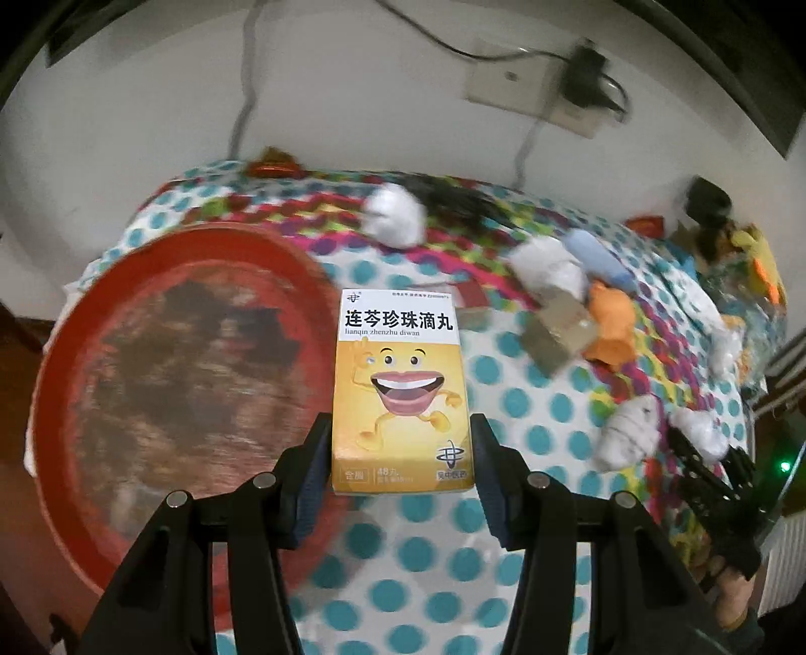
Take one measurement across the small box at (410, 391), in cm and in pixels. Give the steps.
Actual size ≈ 4.8 cm
Edges: (334, 391), (465, 391)
Apparent size = 465 - 334 = 131 px
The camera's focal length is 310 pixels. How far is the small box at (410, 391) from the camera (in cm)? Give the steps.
Distance from the camera = focal length · actual size / apparent size = 310 · 4.8 / 131 = 11.4 cm
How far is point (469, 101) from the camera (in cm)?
26.6
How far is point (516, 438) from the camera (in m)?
0.204
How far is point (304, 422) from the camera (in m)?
0.195
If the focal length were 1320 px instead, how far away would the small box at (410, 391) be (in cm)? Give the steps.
Distance from the camera = focal length · actual size / apparent size = 1320 · 4.8 / 131 = 48.4 cm
